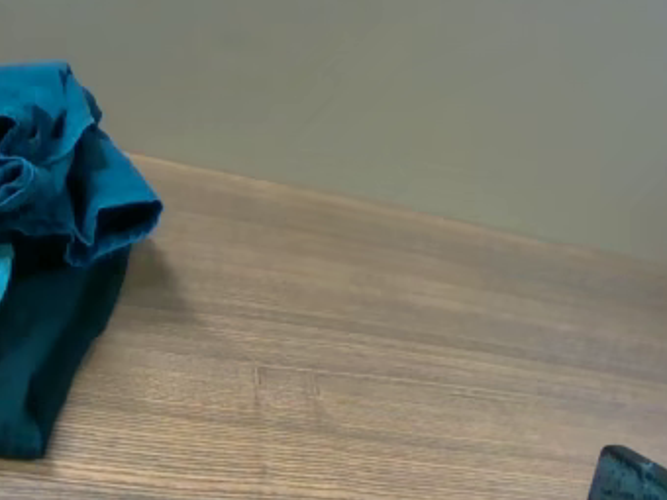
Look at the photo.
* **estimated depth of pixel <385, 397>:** 40.1 centimetres
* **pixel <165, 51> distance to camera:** 55.0 centimetres
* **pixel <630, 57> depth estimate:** 61.9 centimetres
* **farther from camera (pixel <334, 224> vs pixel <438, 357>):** pixel <334, 224>
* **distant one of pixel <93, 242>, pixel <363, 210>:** pixel <363, 210>
